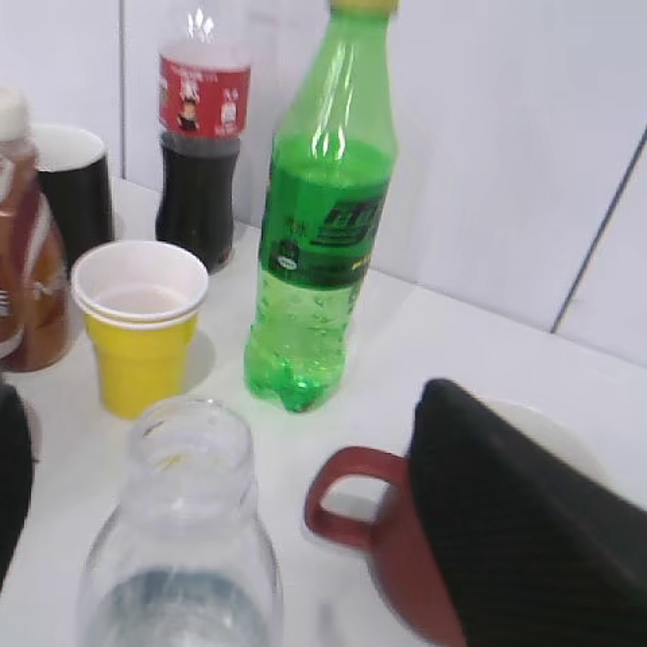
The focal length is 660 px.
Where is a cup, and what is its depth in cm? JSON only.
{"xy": [140, 310], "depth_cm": 34.7}
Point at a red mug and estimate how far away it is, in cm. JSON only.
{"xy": [405, 569], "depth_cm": 27.1}
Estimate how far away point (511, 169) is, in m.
0.45
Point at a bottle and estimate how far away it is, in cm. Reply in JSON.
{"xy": [334, 142], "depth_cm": 28.9}
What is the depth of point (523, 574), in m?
0.08
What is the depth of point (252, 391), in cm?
39.5
